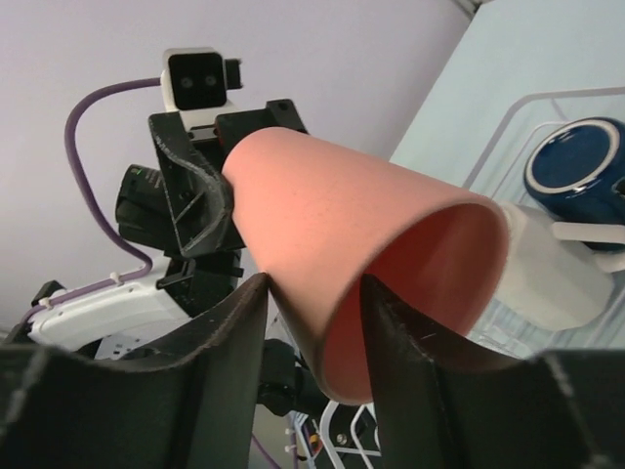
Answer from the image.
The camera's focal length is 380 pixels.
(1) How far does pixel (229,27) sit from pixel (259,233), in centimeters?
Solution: I get 65.3 centimeters.
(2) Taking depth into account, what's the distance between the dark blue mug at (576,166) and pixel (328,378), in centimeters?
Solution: Roughly 28.0 centimeters.
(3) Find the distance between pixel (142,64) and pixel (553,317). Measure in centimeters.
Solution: That's roughly 70.8 centimeters.
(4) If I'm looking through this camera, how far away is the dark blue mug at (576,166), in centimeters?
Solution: It's roughly 29.8 centimeters from the lens.
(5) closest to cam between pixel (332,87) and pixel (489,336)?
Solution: It's pixel (489,336).
